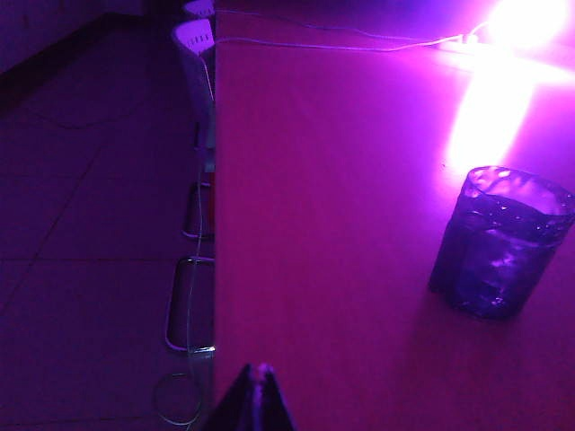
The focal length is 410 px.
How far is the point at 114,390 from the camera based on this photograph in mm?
1057

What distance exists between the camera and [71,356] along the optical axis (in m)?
1.123

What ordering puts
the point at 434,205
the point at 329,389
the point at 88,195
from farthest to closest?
the point at 88,195 > the point at 434,205 > the point at 329,389

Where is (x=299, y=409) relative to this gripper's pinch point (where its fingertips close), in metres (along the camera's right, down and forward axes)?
(0.012, 0.070, 0.134)

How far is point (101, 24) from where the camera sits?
4.547 m

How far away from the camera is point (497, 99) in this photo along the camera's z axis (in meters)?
0.964

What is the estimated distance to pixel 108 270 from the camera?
4.680ft

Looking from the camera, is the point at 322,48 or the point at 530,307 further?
the point at 322,48

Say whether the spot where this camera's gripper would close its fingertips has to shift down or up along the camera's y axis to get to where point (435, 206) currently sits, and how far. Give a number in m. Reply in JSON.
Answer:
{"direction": "up", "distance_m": 0.049}

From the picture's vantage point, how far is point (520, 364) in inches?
10.85

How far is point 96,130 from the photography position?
2.383 meters

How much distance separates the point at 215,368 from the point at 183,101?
2.985 m

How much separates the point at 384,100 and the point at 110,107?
2386 mm

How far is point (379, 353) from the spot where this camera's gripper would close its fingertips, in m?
0.194

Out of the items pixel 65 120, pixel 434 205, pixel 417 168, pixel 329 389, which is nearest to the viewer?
pixel 329 389

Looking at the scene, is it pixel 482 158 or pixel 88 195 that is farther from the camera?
pixel 88 195

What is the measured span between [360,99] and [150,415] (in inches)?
35.34

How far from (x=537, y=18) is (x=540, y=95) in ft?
2.599

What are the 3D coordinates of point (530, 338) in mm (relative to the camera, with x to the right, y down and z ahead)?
(171, 88, 298)

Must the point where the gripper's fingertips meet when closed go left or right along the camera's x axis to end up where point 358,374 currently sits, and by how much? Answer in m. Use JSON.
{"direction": "right", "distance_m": 0.048}

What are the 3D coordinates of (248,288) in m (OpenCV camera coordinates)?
(-0.036, 0.055, 0.310)

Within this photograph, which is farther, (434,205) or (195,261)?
(195,261)

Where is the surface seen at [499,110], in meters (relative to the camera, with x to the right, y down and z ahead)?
(0.437, -0.226, 0.876)

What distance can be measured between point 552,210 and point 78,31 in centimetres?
467.5

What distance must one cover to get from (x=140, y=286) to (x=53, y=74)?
2.587m

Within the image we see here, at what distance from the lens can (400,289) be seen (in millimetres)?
330

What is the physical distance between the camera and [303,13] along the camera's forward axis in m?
1.878
